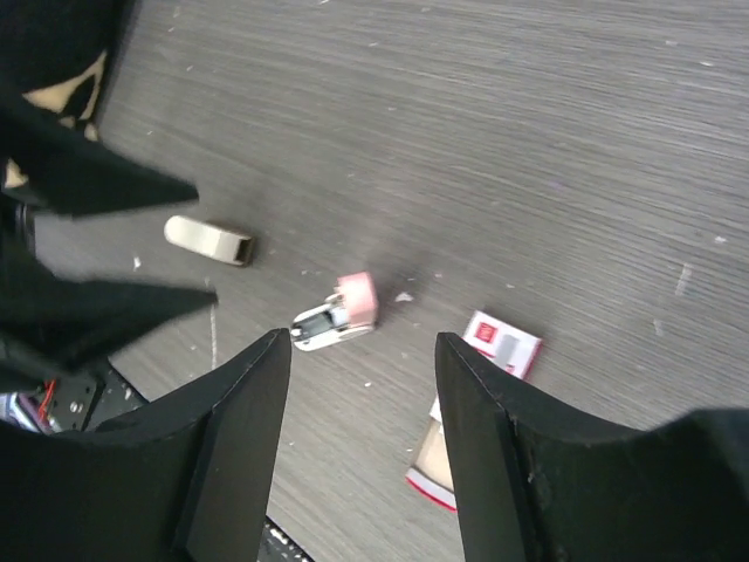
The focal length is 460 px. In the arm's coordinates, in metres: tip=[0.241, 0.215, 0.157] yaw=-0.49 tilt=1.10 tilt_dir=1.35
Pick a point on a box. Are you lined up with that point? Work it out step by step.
Box: at (510, 348)
Where the gripper would land if it went straight down: (476, 350)
Error right in the picture ≈ 0.022 m
Error up in the picture ≈ 0.001 m
Picture right, in the arm's axes = (cos(yaw), sin(yaw)) = (cos(-0.49), sin(-0.49)) = (0.882, -0.471)
Picture up, in the arm's axes = (-sin(yaw), cos(yaw)) = (0.471, 0.882)
Move = error right · picture right + error up · picture up = 0.022 · (0.882, -0.471) + 0.001 · (0.471, 0.882) = (0.020, -0.009) m
New position = tip + move = (0.241, 0.215) + (0.020, -0.009) = (0.261, 0.206) m
Distance to move = √(0.020² + (-0.009)²) = 0.022 m
Lined up (within 0.02 m)? 0.022 ≥ 0.02, so no
